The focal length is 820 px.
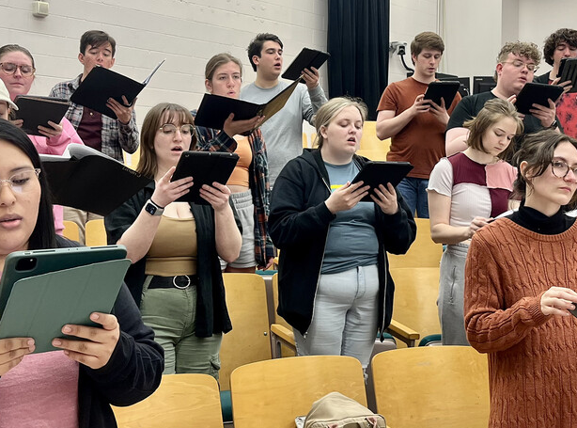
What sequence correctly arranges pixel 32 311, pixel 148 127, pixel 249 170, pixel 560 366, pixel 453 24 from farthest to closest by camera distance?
pixel 453 24 → pixel 249 170 → pixel 148 127 → pixel 560 366 → pixel 32 311

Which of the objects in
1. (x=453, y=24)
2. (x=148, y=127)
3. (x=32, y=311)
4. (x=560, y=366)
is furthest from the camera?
(x=453, y=24)

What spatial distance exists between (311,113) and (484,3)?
6759mm

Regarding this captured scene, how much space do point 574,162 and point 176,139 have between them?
1.25 m

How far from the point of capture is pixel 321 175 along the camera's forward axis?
281 cm

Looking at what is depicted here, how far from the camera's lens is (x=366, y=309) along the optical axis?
9.12 ft

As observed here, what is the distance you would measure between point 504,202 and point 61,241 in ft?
6.39

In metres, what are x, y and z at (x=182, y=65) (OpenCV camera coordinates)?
(-0.93, -1.31, 7.22)

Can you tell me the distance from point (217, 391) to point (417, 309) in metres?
1.37

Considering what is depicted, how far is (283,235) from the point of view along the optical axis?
8.82 feet

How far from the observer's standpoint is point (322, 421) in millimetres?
2235

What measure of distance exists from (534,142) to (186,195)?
97cm

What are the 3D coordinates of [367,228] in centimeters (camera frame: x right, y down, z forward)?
(27, 5, 278)

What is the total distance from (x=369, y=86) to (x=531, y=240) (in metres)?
6.90

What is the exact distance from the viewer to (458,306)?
2942 millimetres

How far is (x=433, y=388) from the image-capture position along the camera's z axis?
2566 mm

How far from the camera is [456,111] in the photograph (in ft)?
11.4

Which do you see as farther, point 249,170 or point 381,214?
point 249,170

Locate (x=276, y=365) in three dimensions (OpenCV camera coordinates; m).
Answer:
(-0.03, 0.44, 2.40)

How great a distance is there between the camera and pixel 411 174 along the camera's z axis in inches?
152

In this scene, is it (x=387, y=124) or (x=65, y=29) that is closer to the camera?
(x=387, y=124)

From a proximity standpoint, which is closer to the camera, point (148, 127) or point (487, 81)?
point (148, 127)

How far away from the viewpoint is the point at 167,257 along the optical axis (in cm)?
245
